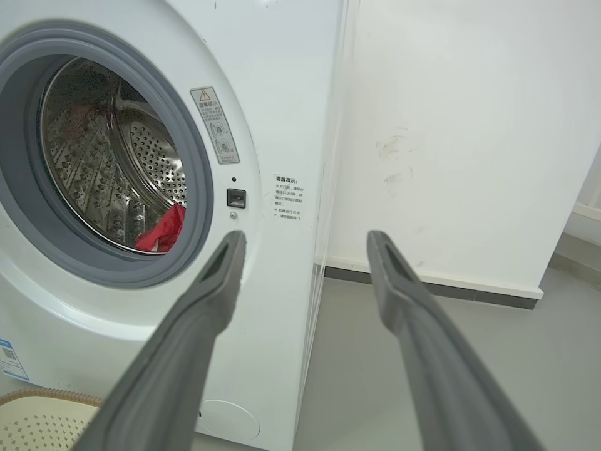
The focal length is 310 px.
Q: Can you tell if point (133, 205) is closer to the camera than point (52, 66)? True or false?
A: false
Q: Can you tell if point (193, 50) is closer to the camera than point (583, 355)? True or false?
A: true
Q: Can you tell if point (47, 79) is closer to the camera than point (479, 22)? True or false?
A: true
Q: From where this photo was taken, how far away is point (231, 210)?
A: 37.1 cm
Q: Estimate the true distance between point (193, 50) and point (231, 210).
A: 17.2 cm
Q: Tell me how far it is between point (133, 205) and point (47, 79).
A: 37.6 cm
